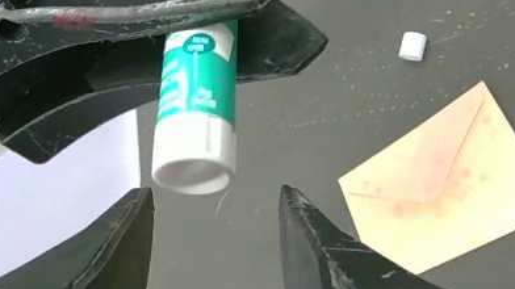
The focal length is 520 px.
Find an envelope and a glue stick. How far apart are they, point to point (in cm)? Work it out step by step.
Envelope: at (459, 184), depth ≈ 40.4 cm
Glue stick: at (193, 162), depth ≈ 11.3 cm
Gap across the image ≈ 20.3 cm
Depth gap = 40.4 − 11.3 = 29.1 cm
Total distance = √(gap across the image² + depth gap²) = √(20.3² + 29.1²) = 35.5 cm
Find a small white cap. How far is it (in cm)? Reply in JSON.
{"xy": [411, 49], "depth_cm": 45.0}
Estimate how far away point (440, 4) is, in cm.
45.0
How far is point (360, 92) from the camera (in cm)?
50.6
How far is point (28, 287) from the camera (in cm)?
7.8
